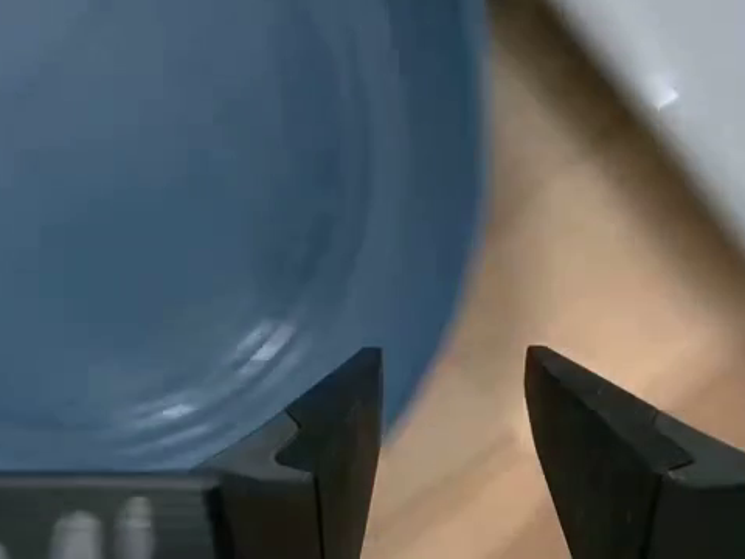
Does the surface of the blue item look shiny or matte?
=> It looks shiny, with bright reflections of light on it.
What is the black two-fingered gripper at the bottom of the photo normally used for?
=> It's normally used for grasping and holding objects.
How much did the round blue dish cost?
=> The photo doesn't show what the dish cost, so I can't tell.
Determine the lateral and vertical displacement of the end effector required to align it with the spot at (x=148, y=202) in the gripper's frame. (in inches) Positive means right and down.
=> (-3.3, -1.1)
